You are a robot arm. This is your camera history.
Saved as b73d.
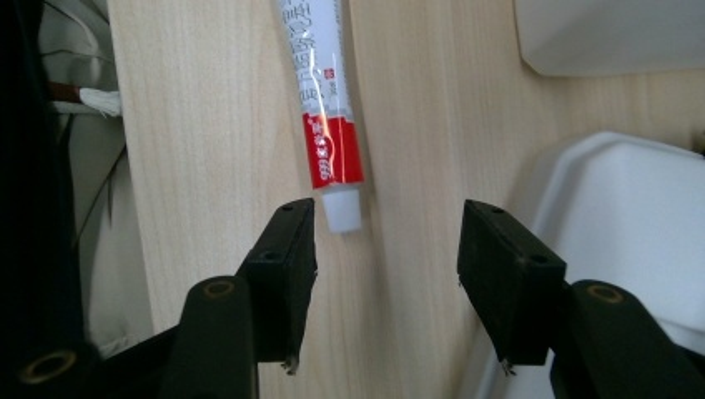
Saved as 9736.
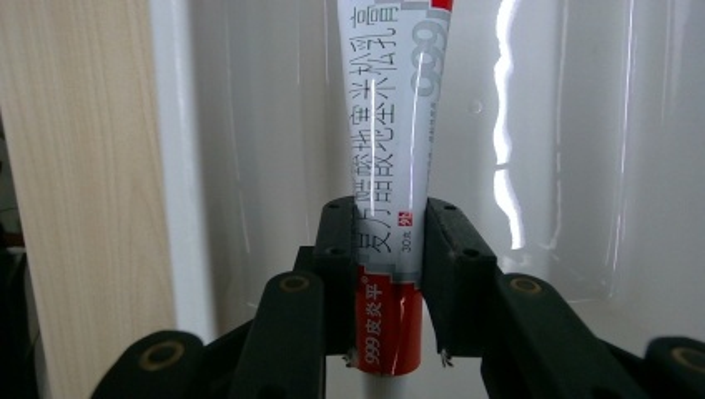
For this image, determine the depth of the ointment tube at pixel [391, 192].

8.6 centimeters.

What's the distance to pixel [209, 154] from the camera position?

19.5 centimeters.

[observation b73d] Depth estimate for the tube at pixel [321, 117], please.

13.8 centimeters.

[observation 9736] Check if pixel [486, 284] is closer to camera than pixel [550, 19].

Yep.

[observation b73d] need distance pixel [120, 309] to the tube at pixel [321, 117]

20.6 centimeters.

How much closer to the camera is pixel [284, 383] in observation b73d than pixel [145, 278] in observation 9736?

4.3 centimeters.

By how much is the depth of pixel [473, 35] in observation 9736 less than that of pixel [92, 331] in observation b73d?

6.1 centimeters.

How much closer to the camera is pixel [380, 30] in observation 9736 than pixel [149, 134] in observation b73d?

7.7 centimeters.

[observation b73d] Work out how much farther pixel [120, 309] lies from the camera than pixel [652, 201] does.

10.9 centimeters.

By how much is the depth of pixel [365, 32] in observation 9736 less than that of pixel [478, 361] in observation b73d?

7.7 centimeters.

